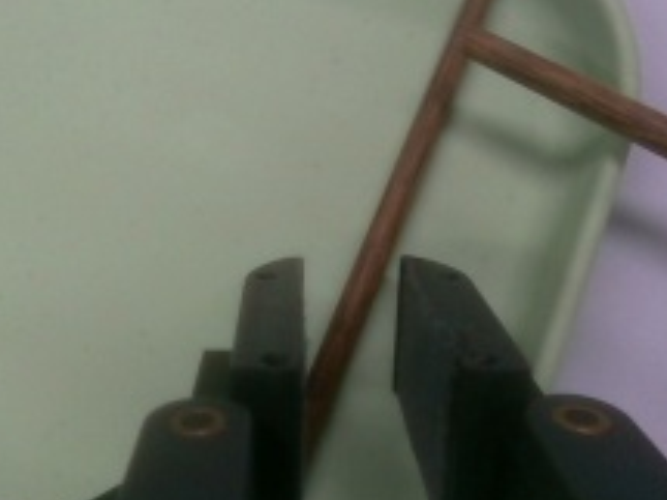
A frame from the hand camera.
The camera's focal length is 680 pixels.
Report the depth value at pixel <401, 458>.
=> 10.4 cm
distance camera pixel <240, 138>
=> 12.5 cm
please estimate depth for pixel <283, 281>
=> 8.6 cm
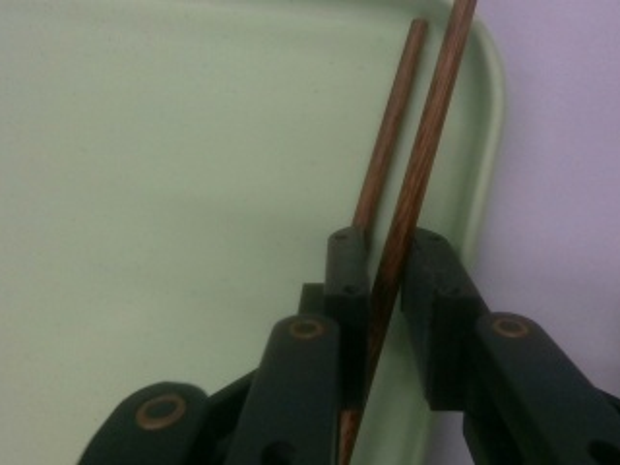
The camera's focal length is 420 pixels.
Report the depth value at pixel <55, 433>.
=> 15.5 cm
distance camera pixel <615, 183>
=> 9.5 cm
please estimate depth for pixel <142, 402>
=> 6.1 cm
